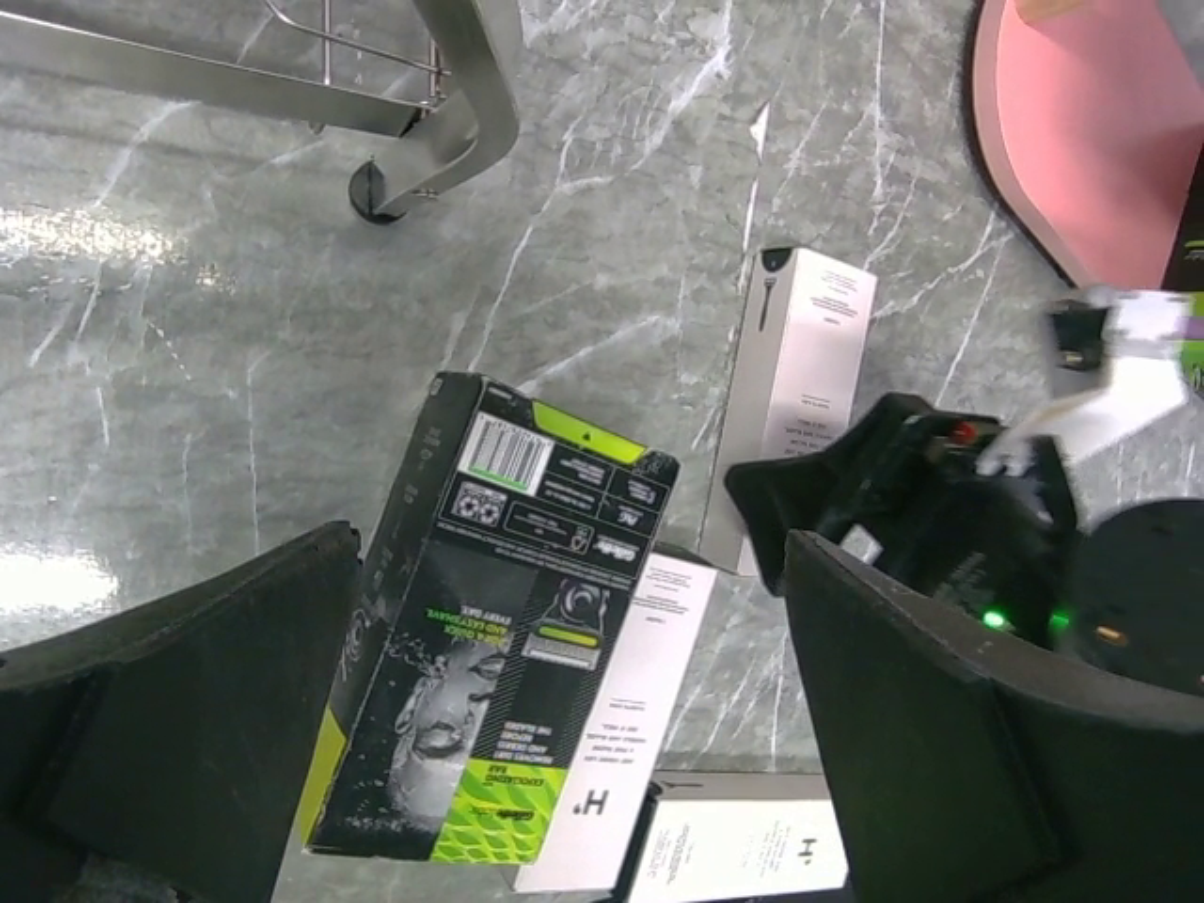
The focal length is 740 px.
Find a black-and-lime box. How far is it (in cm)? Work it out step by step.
Position in the image: (520, 518)
Opposite edges: (396, 857), (560, 412)
Span in the image = √((560 − 396)² + (857 − 412)²) = 474 px
True span ≈ 17.7 cm
Depth = focal length × true span / span in the image = 740 × 17.7 / 474 = 27.6 cm
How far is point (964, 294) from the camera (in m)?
0.475
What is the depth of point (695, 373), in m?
0.377
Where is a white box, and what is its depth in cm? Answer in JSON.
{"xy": [728, 836], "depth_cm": 38.8}
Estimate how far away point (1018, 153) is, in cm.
44.0
